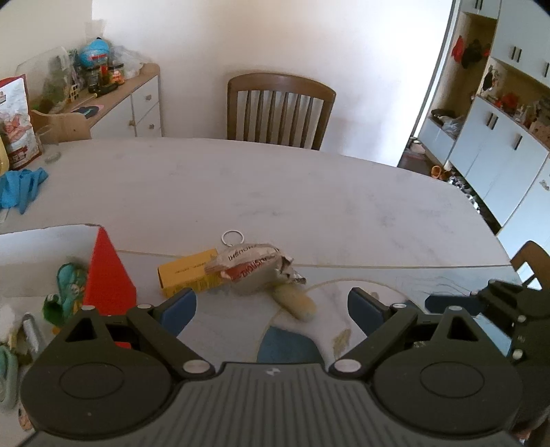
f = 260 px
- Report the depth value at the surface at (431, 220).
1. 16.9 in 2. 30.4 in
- 1.
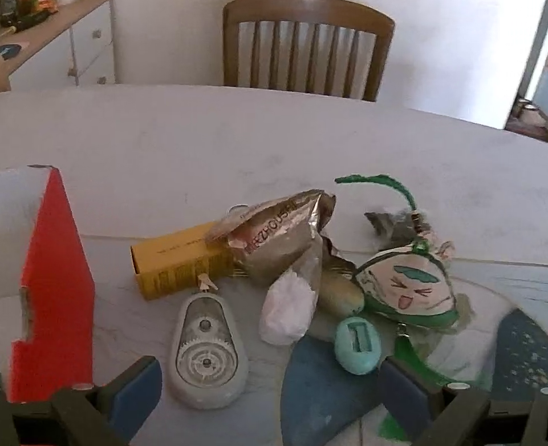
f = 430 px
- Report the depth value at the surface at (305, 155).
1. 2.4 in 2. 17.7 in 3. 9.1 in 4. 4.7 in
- 2.
